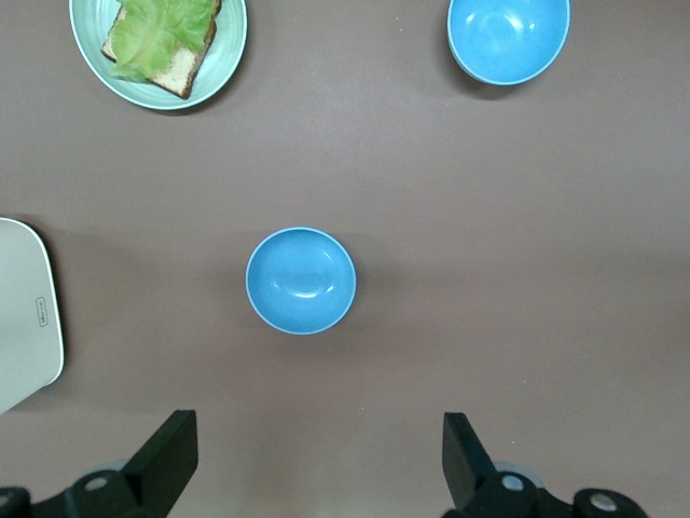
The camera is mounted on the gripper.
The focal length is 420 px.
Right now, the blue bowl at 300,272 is 0.39 m from the gripper tips.
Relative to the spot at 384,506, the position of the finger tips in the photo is higher.
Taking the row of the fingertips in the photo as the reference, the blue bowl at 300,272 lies above it.
